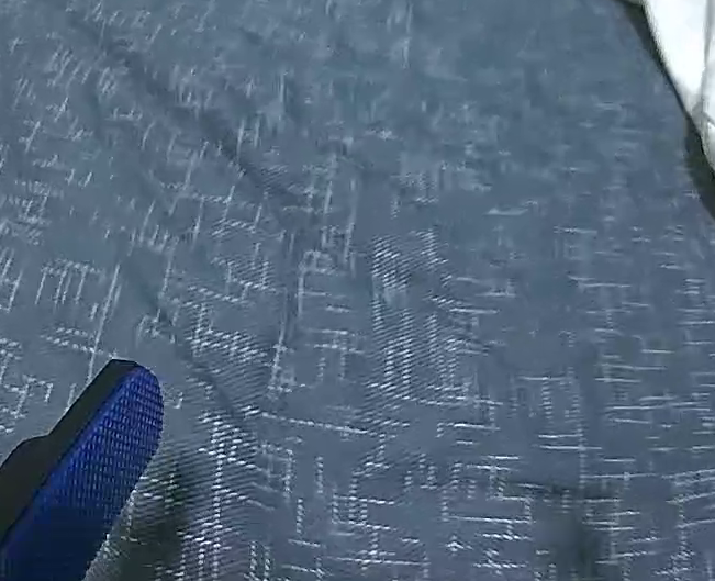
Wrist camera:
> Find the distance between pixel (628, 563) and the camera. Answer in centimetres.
Approximately 15.9 centimeters
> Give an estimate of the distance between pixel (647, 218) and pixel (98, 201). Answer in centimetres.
Approximately 18.8 centimeters
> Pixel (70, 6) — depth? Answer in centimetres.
Approximately 22.2 centimeters
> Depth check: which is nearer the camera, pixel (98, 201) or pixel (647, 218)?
Pixel (98, 201)
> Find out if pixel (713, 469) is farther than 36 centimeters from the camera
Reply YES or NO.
NO
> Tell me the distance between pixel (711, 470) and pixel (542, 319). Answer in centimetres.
Approximately 7.1 centimeters
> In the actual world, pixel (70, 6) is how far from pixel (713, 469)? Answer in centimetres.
Approximately 27.1 centimeters
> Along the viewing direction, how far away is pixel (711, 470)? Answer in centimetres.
Approximately 17.8 centimeters
